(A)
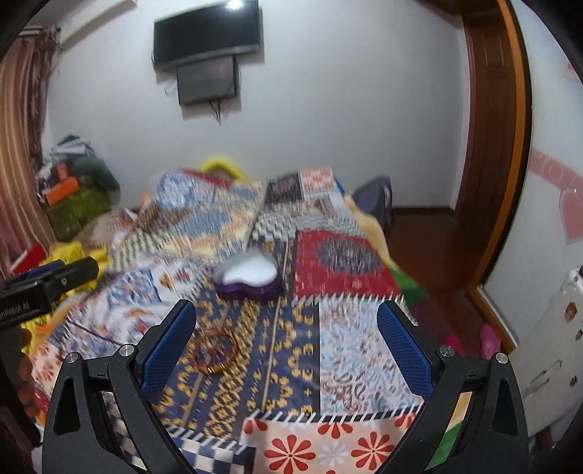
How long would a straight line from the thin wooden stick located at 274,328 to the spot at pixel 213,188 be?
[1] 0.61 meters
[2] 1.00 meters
[1] 0.61 meters
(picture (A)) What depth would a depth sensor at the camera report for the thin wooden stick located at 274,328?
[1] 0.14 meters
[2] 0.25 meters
[2] 0.25 meters
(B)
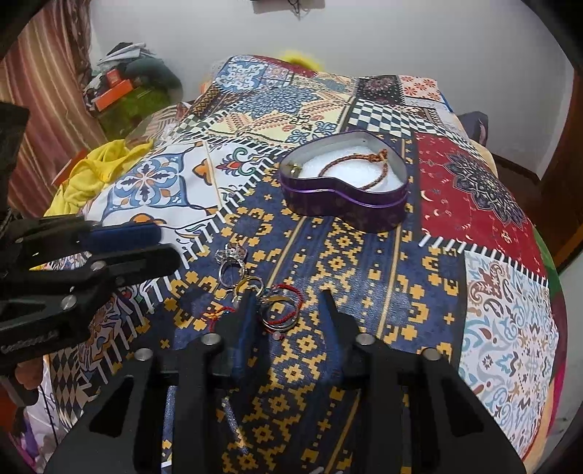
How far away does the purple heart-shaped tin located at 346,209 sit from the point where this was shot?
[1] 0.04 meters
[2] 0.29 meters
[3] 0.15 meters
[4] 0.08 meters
[3] 0.15 meters
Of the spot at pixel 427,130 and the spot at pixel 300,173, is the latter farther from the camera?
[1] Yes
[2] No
[2] No
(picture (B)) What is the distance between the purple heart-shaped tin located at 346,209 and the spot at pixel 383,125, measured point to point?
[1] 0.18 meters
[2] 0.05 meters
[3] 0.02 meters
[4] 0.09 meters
[1] 0.18 meters
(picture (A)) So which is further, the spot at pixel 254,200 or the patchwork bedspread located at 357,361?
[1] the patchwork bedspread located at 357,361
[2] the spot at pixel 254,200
[2] the spot at pixel 254,200
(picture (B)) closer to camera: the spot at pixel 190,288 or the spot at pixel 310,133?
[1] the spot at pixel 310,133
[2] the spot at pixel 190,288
[2] the spot at pixel 190,288
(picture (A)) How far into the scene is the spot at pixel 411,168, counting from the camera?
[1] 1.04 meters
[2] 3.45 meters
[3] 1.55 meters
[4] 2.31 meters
[3] 1.55 meters
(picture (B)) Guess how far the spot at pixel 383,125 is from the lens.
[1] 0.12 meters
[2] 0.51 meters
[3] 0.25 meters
[3] 0.25 meters
